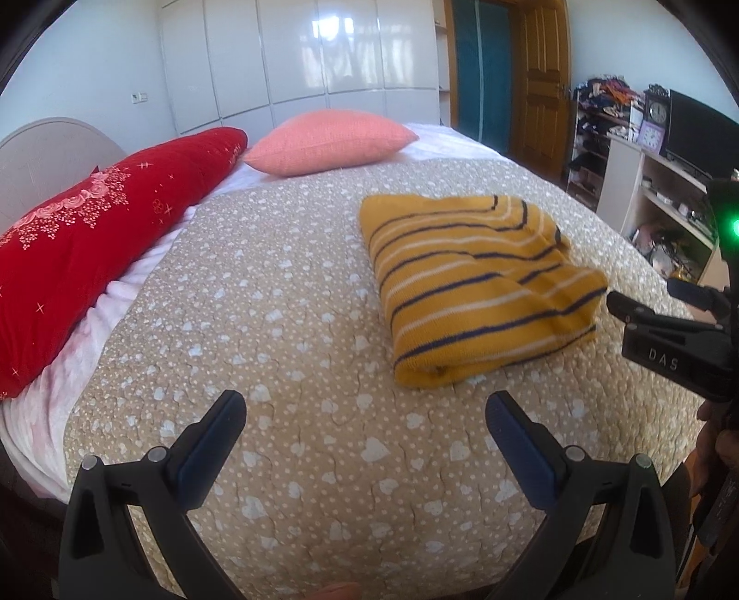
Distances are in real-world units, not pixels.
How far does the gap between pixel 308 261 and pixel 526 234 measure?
263 millimetres

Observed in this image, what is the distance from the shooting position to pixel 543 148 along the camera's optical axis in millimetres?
2103

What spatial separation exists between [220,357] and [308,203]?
14.68 inches

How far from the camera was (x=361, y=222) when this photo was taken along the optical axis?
371 mm

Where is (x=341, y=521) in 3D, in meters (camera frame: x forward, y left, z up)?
(0.146, 0.016, -0.138)

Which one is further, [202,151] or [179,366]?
[202,151]

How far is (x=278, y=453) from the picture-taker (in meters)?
0.178

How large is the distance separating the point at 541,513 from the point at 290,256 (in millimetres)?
395

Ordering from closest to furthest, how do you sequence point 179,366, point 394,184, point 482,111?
point 179,366
point 394,184
point 482,111

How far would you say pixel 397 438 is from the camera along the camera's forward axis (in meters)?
0.183

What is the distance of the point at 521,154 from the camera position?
252.4 cm

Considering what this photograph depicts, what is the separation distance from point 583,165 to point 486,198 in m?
2.236

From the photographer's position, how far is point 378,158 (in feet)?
2.111

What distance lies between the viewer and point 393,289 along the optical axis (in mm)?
231

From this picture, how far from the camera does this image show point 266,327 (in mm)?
276

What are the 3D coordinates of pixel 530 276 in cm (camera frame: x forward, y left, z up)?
(21.0, -13.9, 2.7)

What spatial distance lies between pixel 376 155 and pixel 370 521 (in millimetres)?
706

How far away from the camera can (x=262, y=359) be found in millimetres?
245

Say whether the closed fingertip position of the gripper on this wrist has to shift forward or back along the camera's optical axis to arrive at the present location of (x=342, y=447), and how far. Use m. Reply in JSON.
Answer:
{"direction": "forward", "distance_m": 0.050}

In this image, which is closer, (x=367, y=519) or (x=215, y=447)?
(x=215, y=447)

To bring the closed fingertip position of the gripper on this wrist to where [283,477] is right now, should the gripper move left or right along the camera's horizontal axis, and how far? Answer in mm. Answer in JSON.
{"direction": "left", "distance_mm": 57}

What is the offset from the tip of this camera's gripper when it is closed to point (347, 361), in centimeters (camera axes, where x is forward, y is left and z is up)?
(10.5, 1.5, -1.0)

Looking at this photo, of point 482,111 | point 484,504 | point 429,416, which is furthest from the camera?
point 482,111

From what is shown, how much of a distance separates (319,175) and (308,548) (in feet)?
2.259

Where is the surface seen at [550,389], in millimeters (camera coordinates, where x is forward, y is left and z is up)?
(195, -155, -68)

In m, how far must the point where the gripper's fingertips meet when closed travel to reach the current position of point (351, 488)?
0.089

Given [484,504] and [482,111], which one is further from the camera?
[482,111]
